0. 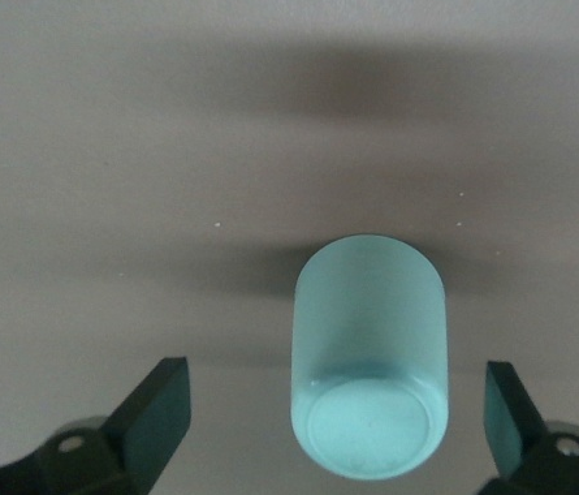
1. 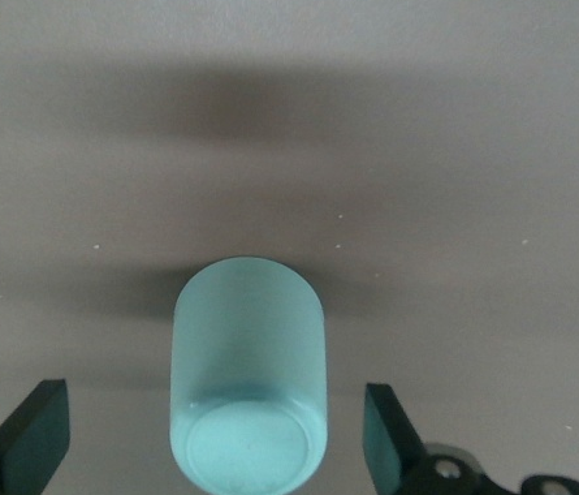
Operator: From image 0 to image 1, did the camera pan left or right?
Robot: Right
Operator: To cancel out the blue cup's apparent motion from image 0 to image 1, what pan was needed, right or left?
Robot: Left
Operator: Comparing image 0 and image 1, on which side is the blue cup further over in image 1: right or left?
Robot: Left
